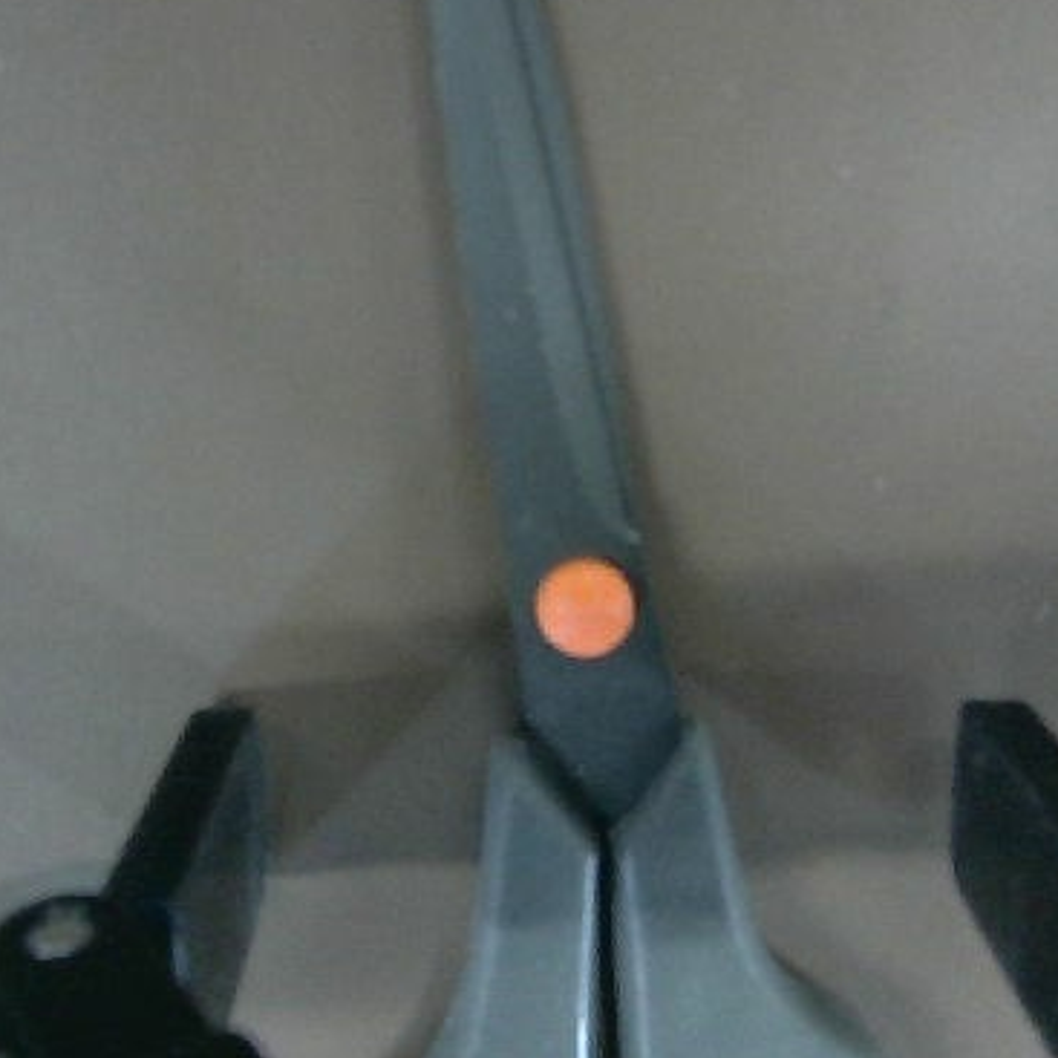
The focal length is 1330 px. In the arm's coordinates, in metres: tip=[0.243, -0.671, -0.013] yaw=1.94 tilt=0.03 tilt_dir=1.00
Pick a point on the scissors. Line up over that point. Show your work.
Scissors: at (549, 546)
Where the gripper would land: (601, 854)
Error right in the picture ≈ -0.006 m
Error up in the picture ≈ 0.042 m
Picture right, in the arm's axes = (cos(yaw), sin(yaw)) = (cos(1.94), sin(1.94)) = (-0.361, 0.933)
Picture up, in the arm's axes = (-sin(yaw), cos(yaw)) = (-0.933, -0.361)
Move = error right × picture right + error up × picture up = -0.006 × (-0.361, 0.933) + 0.042 × (-0.933, -0.361) = (-0.037, -0.021) m
Target = tip + move = (0.243, -0.671) + (-0.037, -0.021) = (0.206, -0.692) m
Distance to move = √((-0.037)² + (-0.021)²) = 0.043 m
Lined up already (within 0.02 m)? 0.043 ≥ 0.02, so no
